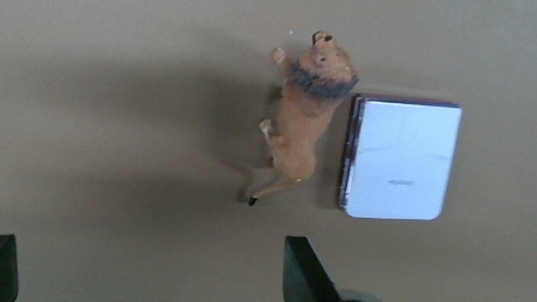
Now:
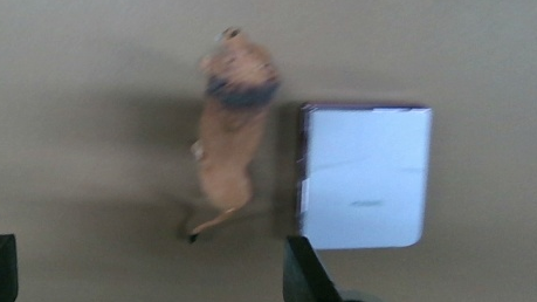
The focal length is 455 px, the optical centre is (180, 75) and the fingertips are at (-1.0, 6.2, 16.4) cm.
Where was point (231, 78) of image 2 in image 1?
[322, 74]
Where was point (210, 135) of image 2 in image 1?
[289, 117]
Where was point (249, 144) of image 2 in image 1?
[322, 127]
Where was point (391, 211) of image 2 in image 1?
[420, 190]
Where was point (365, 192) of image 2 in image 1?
[401, 173]
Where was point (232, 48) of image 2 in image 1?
[324, 50]
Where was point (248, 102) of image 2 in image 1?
[334, 94]
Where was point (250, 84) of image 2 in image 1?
[339, 81]
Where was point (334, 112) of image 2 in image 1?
[382, 105]
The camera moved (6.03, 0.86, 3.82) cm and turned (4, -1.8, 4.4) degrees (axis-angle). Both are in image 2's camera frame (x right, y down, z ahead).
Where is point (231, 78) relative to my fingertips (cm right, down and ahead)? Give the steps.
In image 1: (322, 74)
Lens distortion: small
Corrected for the turn = (322, 74) rotated by (-4, 1.8, -4.4) degrees = (339, 94)
Shift in x = 339 − 231 = 108 px
Pixels from centre = 339 − 180 = 159 px
Depth = (focal length × move right − pixels from centre × move ahead) ÷ shift = (455 × 6.03 − 159 × 3.82) ÷ 108 = (2743.65 − 607.38) ÷ 108 = 2136.27 ÷ 108 = 19.8 cm
Right of the camera = (x − centre x) × depth ÷ focal length = (231 − 180) × 19.8 ÷ 455 = 2.2 cm
Down from the camera = (y − centre y) × depth ÷ focal length = (78 − 75) × 19.8 ÷ 455 = 0.1 cm
From the fingertips = (right, down, depth) − fingertips = (2.2, 0.1, 19.8) − (-1.0, 6.2, 16.4) = (3.2, -6.1, 3.4) cm
Would closing now pinch that exact spot? no
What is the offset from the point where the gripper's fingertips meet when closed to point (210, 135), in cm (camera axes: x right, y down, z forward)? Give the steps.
In image 1: (289, 117)
Lens distortion: small
Corrected for the turn = (289, 117) rotated by (-4, 1.8, -4.4) degrees = (309, 141)
Shift in x = 309 − 210 = 99 px
Pixels from centre = 309 − 180 = 129 px
Depth = (focal length × move right − pixels from centre × move ahead) ÷ shift = (455 × 6.03 − 129 × 3.82) ÷ 99 = (2743.65 − 492.78) ÷ 99 = 2250.87 ÷ 99 = 22.7 cm
Right of the camera = (x − centre x) × depth ÷ focal length = (210 − 180) × 22.7 ÷ 455 = 1.5 cm
Down from the camera = (y − centre y) × depth ÷ focal length = (135 − 75) × 22.7 ÷ 455 = 3.0 cm
From the fingertips = (right, down, depth) − fingertips = (1.5, 3.0, 22.7) − (-1.0, 6.2, 16.4) = (2.5, -3.2, 6.3) cm
Would closing now pinch that exact spot? no
